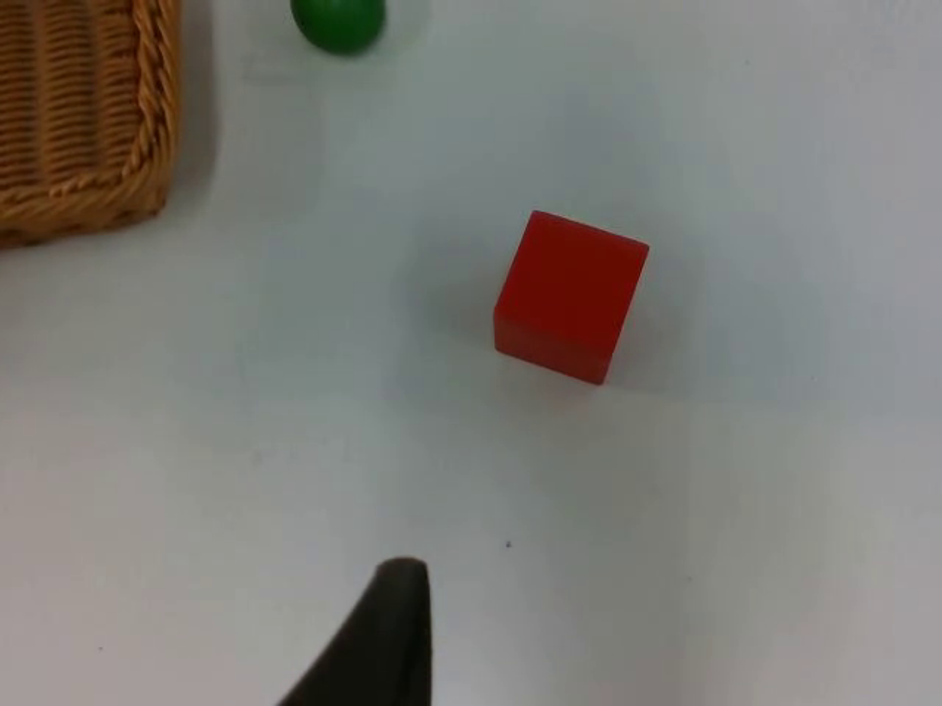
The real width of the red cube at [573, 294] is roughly 4.9 cm.
